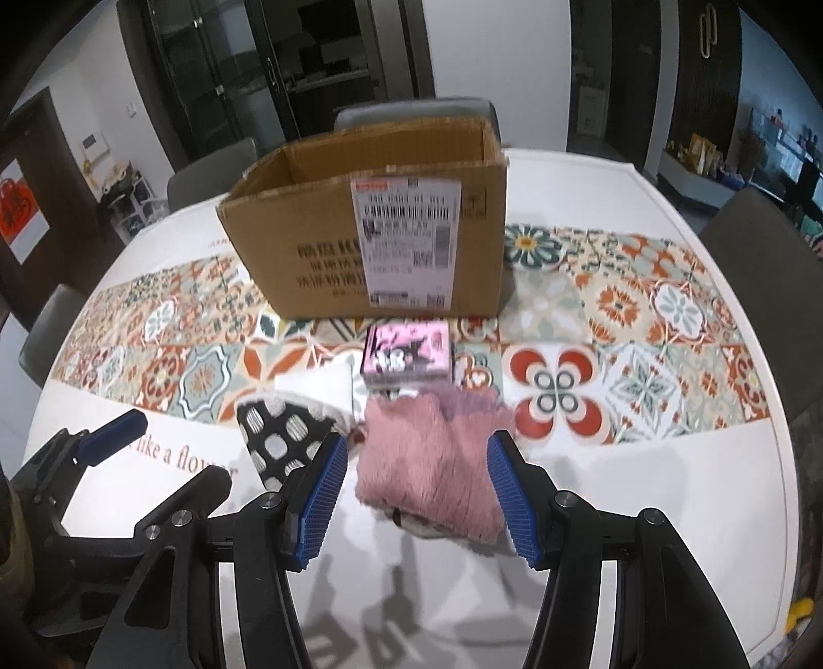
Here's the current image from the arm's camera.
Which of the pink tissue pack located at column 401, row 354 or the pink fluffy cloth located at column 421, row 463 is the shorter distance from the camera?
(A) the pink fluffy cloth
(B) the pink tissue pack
A

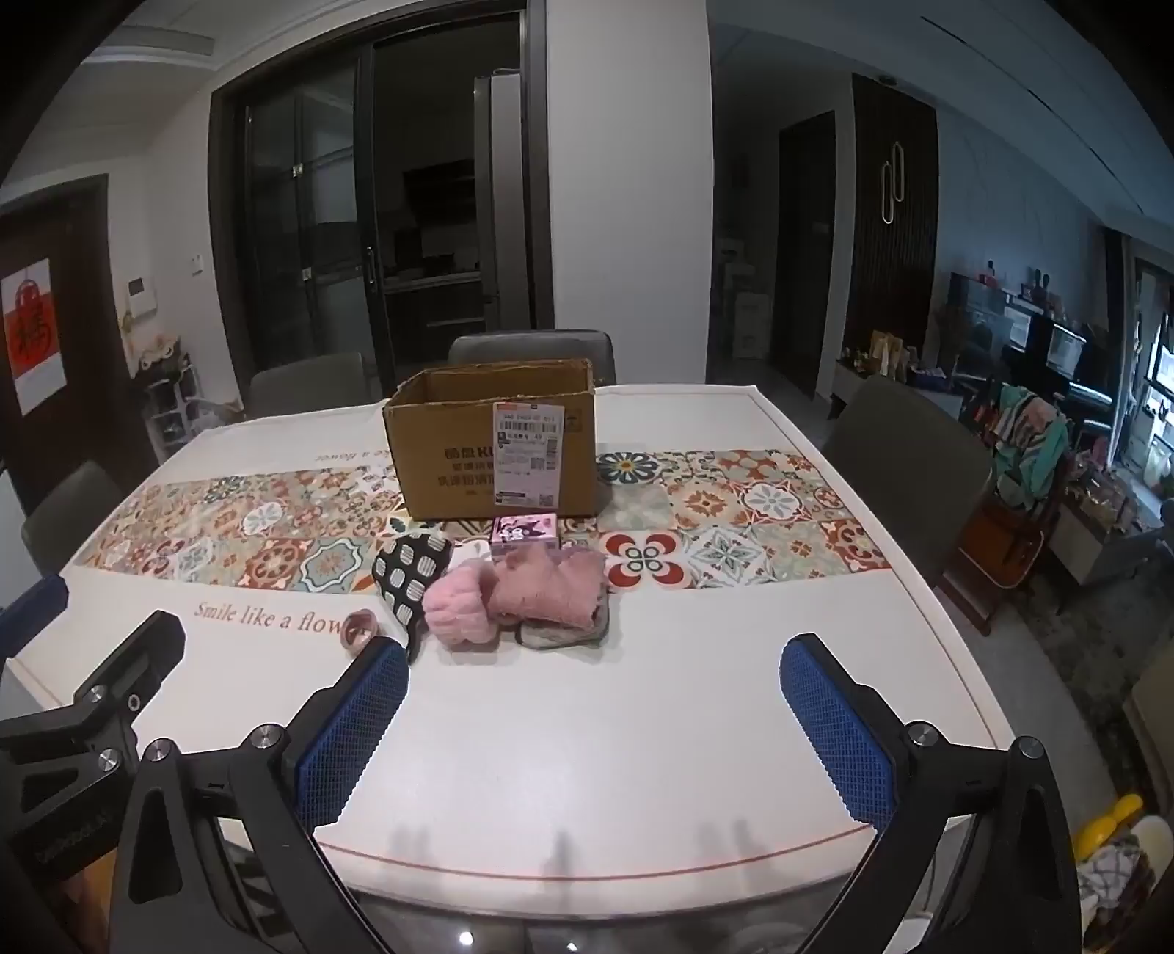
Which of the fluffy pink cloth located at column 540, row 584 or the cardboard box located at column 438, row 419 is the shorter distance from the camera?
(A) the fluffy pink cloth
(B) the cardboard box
A

